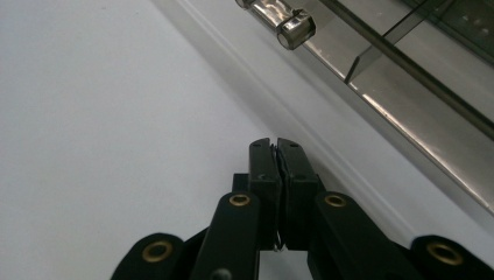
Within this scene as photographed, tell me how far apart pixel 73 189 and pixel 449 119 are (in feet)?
0.60

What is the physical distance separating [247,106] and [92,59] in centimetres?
9.6

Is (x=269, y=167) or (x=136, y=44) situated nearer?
(x=269, y=167)

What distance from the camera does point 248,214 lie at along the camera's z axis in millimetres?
63

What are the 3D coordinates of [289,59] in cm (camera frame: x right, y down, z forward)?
(2.3, -4.3, 13.6)

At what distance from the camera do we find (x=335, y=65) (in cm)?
13.3

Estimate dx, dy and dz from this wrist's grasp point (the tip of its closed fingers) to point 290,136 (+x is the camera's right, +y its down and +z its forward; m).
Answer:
(0.012, -0.009, 0.010)

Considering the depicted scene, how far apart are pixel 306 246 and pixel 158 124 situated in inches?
3.64

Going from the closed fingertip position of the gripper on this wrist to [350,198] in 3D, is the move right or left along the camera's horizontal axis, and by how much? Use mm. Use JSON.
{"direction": "right", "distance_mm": 19}

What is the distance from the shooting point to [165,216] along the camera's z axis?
0.11 m

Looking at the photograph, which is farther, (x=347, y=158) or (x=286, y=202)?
(x=347, y=158)

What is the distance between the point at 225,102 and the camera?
5.14 inches

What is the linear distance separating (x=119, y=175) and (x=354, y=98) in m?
0.12

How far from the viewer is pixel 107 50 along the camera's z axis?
0.15m

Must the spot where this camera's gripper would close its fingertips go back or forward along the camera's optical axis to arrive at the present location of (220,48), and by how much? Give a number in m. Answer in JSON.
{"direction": "forward", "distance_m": 0.029}

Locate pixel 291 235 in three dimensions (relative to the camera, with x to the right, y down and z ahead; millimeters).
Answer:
(13, 28, 75)

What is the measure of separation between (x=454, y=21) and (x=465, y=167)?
2.91 inches

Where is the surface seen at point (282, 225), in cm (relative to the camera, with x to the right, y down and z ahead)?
(1.1, 2.6, 7.8)

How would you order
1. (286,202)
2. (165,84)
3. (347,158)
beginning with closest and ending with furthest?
(286,202) < (347,158) < (165,84)

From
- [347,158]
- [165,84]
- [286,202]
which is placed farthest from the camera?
[165,84]

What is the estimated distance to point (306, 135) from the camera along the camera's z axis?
0.399 ft

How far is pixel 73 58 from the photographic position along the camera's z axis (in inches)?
5.78

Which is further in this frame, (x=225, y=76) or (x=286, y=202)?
(x=225, y=76)

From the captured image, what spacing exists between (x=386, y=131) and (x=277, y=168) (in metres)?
0.07

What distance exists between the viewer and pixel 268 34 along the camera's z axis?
0.466ft

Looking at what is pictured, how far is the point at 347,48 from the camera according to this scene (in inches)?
5.33

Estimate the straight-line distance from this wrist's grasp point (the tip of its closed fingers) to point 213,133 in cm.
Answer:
3.0
